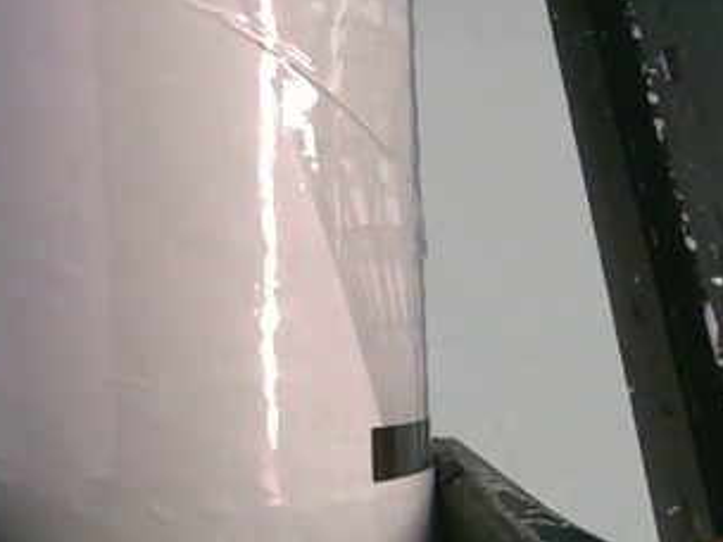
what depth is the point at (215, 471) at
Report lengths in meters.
About 0.104 meters
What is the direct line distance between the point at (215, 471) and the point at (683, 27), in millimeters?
About 400 millimeters
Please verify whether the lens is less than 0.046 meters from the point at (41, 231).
No
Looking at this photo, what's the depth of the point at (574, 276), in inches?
About 15.6 inches
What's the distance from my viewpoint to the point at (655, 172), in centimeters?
About 42.4 centimeters
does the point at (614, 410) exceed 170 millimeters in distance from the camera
Yes
